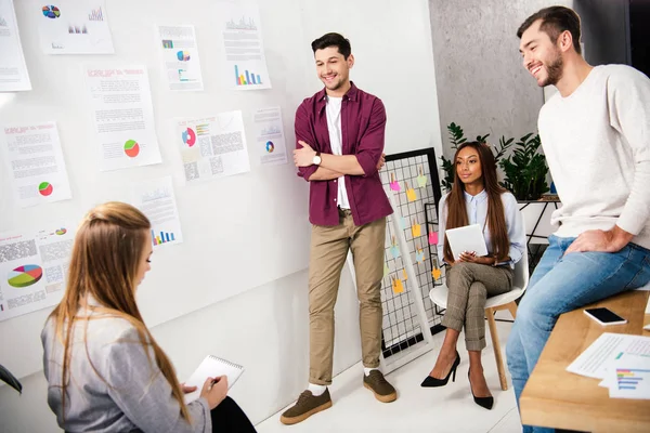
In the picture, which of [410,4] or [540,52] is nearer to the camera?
[540,52]

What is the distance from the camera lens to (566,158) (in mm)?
1966

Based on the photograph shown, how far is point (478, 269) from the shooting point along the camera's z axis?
2.73 meters

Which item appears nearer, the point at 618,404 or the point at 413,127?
the point at 618,404

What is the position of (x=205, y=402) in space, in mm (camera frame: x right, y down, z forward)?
(-326, 506, 1563)

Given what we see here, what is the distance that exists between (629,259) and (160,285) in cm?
171

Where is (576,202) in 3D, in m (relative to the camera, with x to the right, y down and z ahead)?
(0.85, -0.05, 1.93)

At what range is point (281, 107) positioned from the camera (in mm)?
2828

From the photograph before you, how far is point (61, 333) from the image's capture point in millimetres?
1340

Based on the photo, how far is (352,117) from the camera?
273 cm

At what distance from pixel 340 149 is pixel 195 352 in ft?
3.78

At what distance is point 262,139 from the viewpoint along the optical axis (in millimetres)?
2729

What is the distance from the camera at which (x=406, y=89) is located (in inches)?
139

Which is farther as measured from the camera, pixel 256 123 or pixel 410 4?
pixel 410 4

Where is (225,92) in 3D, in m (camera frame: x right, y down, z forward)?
(-0.44, -0.55, 2.57)

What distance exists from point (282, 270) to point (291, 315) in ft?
0.85

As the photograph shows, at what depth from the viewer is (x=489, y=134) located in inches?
148

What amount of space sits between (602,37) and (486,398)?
249 centimetres

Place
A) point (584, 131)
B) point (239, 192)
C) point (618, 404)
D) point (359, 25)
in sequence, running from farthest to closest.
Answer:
point (359, 25), point (239, 192), point (584, 131), point (618, 404)

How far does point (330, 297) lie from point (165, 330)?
0.83 metres

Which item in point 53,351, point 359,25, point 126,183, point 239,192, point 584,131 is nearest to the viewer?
point 53,351

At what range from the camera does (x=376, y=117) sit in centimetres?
274

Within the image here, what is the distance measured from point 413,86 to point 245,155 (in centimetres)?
141
